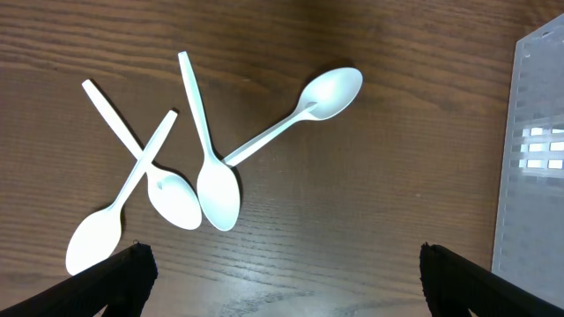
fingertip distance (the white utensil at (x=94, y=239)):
238 millimetres
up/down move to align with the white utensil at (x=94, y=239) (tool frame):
106 millimetres down
